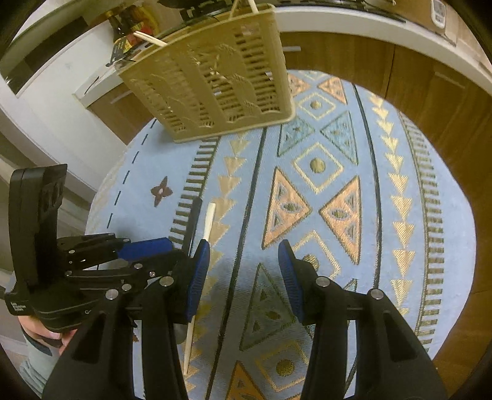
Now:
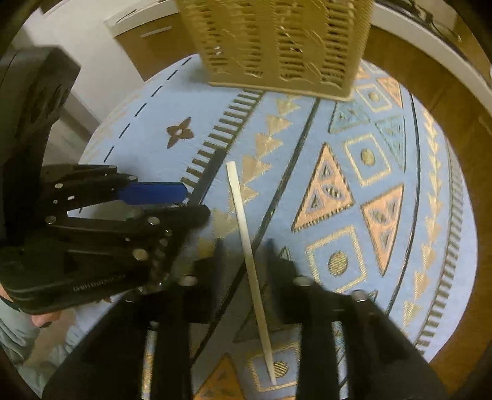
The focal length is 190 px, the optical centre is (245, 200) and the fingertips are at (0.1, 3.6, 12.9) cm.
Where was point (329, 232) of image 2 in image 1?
[295, 241]
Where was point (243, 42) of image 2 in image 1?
[189, 102]
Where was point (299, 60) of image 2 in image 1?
[236, 102]
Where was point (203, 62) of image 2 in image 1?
[164, 125]
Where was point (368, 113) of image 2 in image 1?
[312, 123]
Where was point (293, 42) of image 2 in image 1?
[225, 89]
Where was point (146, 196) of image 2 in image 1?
[139, 252]
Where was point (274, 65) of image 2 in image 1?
[219, 113]
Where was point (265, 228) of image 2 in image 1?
[241, 252]
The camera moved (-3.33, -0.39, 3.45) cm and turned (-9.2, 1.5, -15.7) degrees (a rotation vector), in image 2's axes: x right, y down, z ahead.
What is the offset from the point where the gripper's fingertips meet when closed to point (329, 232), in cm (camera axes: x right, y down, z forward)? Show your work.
In image 1: (295, 241)
Lens distortion: too large to triangulate
Depth by eye ≈ 13.6 cm
Right of the camera ≈ 6.6 cm
Down from the camera ≈ 2.5 cm
From the fingertips = (right, down, depth) - fingertips = (6.6, 2.5, 13.6) - (0.1, 3.6, 12.9) = (6.5, -1.1, 0.7) cm
Between the fingers? no
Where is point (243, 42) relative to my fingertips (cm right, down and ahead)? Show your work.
In image 1: (189, 102)
Lens distortion: too large to triangulate
Depth by eye ≈ 13.9 cm
Right of the camera ≈ -0.1 cm
Down from the camera ≈ -15.5 cm
From the fingertips = (right, down, depth) - fingertips = (-0.1, -15.5, 13.9) - (0.1, 3.6, 12.9) = (-0.2, -19.1, 1.0) cm
Between the fingers? no
